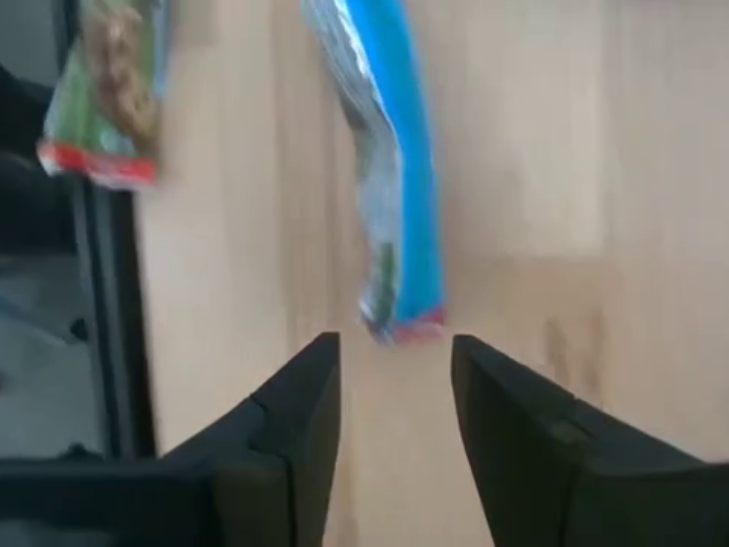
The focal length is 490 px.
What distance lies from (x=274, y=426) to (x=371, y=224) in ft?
0.35

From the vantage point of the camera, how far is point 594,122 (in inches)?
6.38

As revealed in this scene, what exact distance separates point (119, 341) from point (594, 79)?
0.708 ft

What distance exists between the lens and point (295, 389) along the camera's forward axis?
75 millimetres

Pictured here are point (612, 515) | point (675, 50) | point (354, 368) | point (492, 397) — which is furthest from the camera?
point (354, 368)

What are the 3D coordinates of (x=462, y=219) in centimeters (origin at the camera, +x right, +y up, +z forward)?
(3.5, 1.9, 17.7)

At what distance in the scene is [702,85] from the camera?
6.02 inches

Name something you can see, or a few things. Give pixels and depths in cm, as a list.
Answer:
- light blue bar (383, 198): 15.7 cm

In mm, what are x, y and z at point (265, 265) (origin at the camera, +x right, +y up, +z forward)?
(-40, 3, 200)

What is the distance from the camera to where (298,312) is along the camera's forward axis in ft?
0.65

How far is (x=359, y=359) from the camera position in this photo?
19.4 centimetres

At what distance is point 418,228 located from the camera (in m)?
0.15

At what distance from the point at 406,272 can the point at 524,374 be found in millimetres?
76

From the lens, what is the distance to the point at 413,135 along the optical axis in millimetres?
153

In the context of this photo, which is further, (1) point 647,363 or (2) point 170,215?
(2) point 170,215

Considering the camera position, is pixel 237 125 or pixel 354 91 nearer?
pixel 354 91

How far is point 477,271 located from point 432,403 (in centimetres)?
5.3

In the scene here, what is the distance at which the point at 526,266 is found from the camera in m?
0.17
